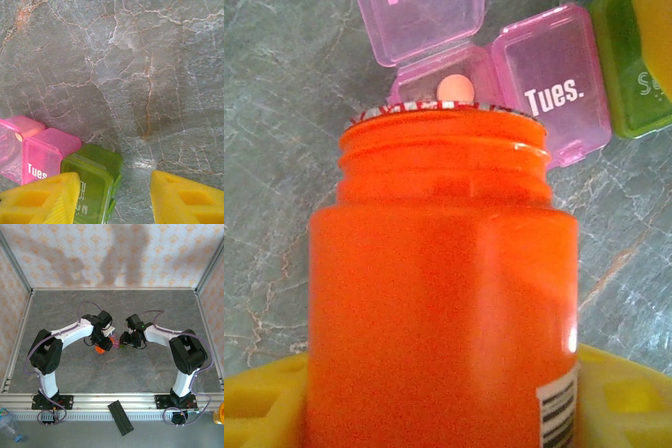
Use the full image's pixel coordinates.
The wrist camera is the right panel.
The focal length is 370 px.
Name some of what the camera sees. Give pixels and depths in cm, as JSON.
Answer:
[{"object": "pill boxes", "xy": [549, 89], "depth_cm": 10.0}, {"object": "orange bottle", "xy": [442, 280], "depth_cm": 5.3}]

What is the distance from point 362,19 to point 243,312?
0.341 ft

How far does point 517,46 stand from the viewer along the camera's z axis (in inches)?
3.77

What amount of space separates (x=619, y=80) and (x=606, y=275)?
0.08 metres

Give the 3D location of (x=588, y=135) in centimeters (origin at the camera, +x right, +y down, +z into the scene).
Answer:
(4.0, -2.6, 10.6)

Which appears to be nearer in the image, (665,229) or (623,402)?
(623,402)

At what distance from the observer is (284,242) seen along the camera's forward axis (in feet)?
0.40

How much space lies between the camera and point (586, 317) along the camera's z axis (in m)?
0.15

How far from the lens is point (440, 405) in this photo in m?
0.05

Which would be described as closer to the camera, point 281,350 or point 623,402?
point 623,402

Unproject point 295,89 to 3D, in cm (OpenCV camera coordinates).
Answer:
(-4.6, -4.0, 10.8)

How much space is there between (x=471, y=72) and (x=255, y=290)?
0.10 meters

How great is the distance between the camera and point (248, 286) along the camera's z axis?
12.3cm

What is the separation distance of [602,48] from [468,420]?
0.318ft

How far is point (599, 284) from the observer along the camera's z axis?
151mm

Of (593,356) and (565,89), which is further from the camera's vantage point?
(565,89)

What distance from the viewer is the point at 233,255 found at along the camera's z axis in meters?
0.12

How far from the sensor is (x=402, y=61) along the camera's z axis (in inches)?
3.90
